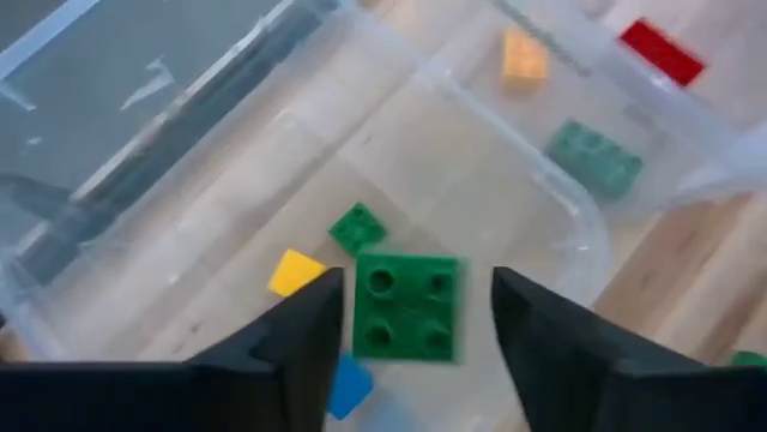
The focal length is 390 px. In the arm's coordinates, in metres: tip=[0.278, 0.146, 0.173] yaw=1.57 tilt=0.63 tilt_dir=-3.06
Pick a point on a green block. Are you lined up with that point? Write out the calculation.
Green block: at (405, 306)
Where the gripper would land if lowered vertically: (421, 287)
Error right in the picture ≈ -0.005 m
Error up in the picture ≈ -0.006 m
Picture right, in the arm's axes = (cos(yaw), sin(yaw)) = (cos(1.57), sin(1.57)) = (0.001, 1.000)
Picture up, in the arm's axes = (-sin(yaw), cos(yaw)) = (-1.000, 0.001)
Move = error right · picture right + error up · picture up = -0.005 · (0.001, 1.000) + (-0.006) · (-1.000, 0.001) = (0.006, -0.005) m
Target = tip + move = (0.278, 0.146) + (0.006, -0.005) = (0.284, 0.141) m
Distance to move = √(0.006² + (-0.005)²) = 0.008 m
Lined up (within 0.02 m)? 0.008 < 0.02, so yes
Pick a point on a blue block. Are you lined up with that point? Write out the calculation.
Blue block: at (349, 387)
Where the gripper would land if lowered vertically: (421, 287)
Error right in the picture ≈ -0.046 m
Error up in the picture ≈ -0.048 m
Picture right, in the arm's axes = (cos(yaw), sin(yaw)) = (cos(1.57), sin(1.57)) = (0.001, 1.000)
Picture up, in the arm's axes = (-sin(yaw), cos(yaw)) = (-1.000, 0.001)
Move = error right · picture right + error up · picture up = -0.046 · (0.001, 1.000) + (-0.048) · (-1.000, 0.001) = (0.048, -0.046) m
Target = tip + move = (0.278, 0.146) + (0.048, -0.046) = (0.326, 0.100) m
Distance to move = √(0.048² + (-0.046)²) = 0.066 m
Lined up (within 0.02 m)? 0.066 ≥ 0.02, so no
